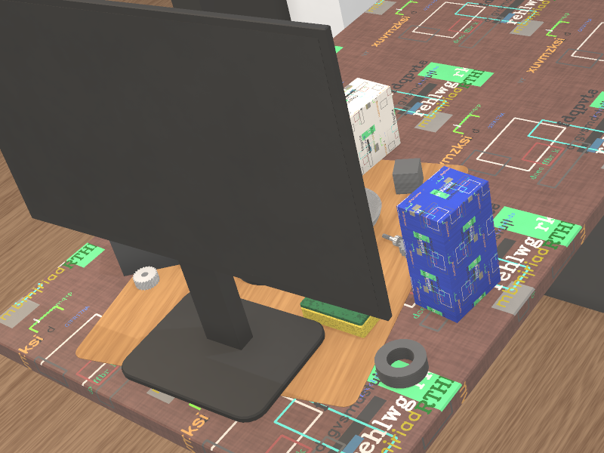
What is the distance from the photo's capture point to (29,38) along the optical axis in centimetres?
108.3

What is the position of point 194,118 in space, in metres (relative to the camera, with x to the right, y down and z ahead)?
(-0.106, -0.106, 1.011)

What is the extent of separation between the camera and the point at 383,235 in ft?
4.517

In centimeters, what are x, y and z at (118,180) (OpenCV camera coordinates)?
(-20.6, -5.1, 115.7)

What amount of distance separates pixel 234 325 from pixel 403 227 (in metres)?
0.234

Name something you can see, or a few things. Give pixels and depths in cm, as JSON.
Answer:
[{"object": "block", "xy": [407, 175], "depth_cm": 143.5}]

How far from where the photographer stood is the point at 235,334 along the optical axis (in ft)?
4.073

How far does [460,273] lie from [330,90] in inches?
15.64

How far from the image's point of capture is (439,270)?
1195mm

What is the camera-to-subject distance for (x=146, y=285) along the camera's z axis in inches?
55.19

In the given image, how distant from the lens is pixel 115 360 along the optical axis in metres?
1.307

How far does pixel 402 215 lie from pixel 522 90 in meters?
0.517

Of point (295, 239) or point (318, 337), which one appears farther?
point (318, 337)

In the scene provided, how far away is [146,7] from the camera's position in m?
0.953

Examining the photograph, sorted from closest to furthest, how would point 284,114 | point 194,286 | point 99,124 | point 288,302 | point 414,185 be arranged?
1. point 284,114
2. point 99,124
3. point 194,286
4. point 288,302
5. point 414,185

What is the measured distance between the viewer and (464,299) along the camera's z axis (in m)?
1.226

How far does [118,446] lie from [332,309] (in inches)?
49.52

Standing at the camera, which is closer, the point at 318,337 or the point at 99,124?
the point at 99,124
